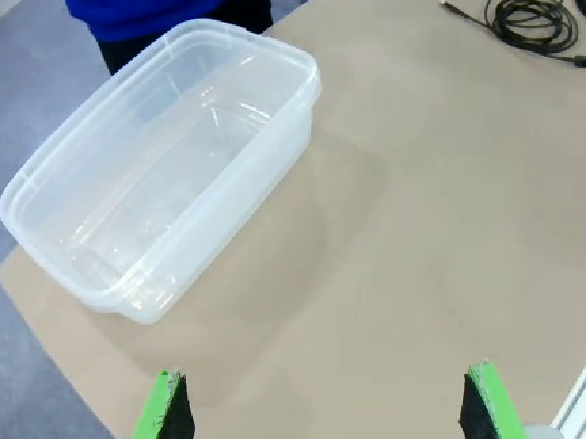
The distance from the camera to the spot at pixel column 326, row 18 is 708 mm.
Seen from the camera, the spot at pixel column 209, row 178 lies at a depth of 563 mm.
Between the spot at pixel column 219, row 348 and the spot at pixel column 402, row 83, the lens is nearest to the spot at pixel column 219, row 348.
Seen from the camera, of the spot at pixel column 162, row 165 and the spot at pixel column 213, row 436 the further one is the spot at pixel column 162, row 165.
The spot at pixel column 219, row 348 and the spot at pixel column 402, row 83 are 403 mm apart.
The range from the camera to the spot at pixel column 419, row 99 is 601 mm.
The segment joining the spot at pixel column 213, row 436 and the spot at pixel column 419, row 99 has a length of 462 mm.
